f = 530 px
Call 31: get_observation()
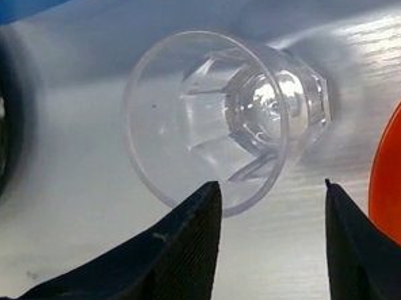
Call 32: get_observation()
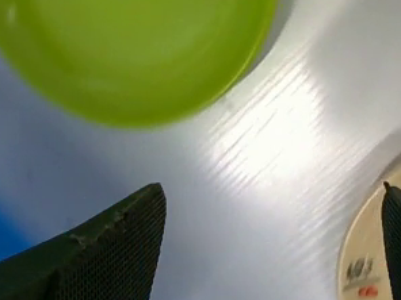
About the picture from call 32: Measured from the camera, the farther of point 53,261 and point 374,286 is point 374,286.
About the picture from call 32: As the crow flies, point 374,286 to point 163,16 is 15.7 centimeters.
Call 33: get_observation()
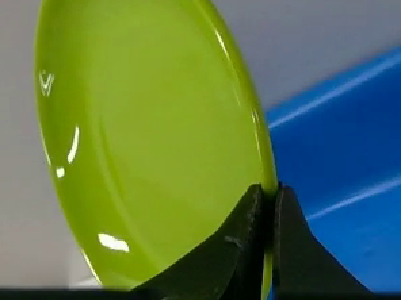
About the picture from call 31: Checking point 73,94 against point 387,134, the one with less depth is point 387,134.
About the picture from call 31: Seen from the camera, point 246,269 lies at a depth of 26.2 centimeters.
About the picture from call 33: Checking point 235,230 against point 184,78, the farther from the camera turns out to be point 184,78.
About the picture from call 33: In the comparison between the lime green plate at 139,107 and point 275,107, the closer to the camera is the lime green plate at 139,107.
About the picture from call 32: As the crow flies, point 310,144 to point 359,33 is 5.5 centimeters.
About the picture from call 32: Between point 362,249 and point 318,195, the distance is 3.2 centimeters.
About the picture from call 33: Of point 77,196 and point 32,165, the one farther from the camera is point 32,165.
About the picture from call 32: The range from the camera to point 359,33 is 21.6 centimeters.
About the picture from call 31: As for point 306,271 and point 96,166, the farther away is point 96,166.
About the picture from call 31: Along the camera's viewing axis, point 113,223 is 30.2 centimeters out.
